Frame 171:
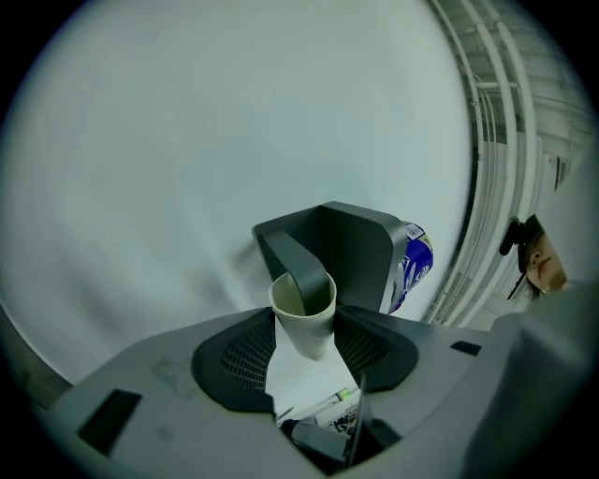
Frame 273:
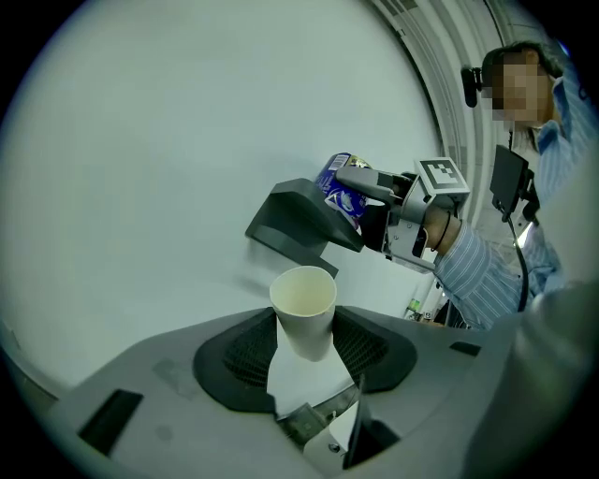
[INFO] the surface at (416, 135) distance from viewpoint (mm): 530
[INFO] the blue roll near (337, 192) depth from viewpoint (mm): 186
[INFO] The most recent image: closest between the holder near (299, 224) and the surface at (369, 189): surface at (369, 189)
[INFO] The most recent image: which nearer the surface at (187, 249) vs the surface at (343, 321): surface at (343, 321)
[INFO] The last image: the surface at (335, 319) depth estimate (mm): 88
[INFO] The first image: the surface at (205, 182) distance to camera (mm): 105
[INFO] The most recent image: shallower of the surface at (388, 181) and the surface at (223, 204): surface at (388, 181)
